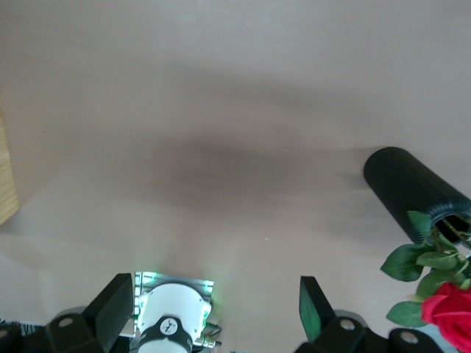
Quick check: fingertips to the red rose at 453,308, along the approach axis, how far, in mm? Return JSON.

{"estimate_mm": 114}

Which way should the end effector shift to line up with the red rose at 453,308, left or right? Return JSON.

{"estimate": "right"}

